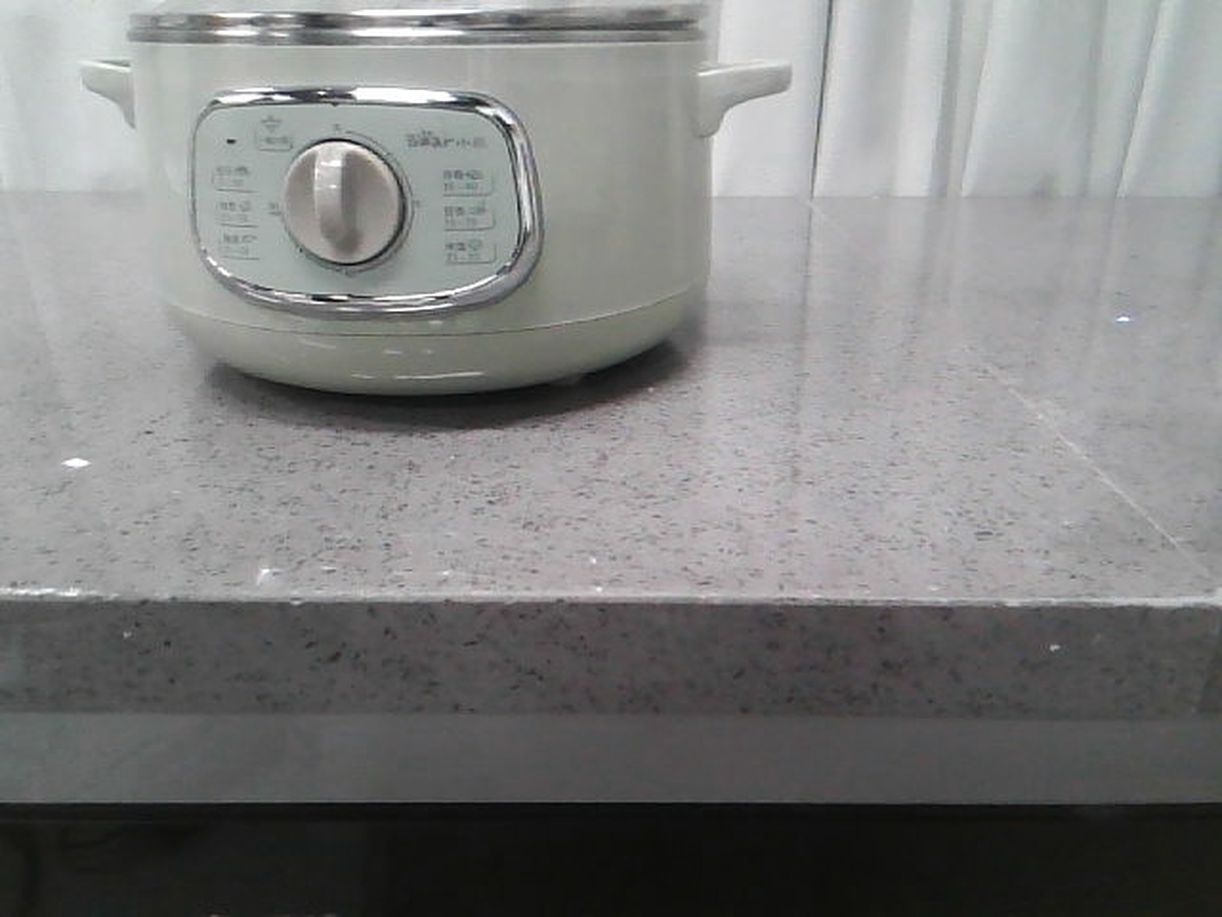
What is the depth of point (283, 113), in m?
0.305
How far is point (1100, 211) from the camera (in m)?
0.852
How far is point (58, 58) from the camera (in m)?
0.796
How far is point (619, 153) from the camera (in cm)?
33.9
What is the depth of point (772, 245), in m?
0.845
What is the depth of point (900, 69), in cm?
80.8
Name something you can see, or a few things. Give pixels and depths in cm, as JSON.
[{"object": "pale green electric cooking pot", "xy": [335, 218], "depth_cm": 29.6}, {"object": "white pleated curtain", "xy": [883, 98], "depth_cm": 81.1}]
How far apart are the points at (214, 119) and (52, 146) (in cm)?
64.8
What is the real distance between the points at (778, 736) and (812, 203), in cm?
63.7
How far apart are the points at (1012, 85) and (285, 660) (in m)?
0.774
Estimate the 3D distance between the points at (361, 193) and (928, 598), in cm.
21.3
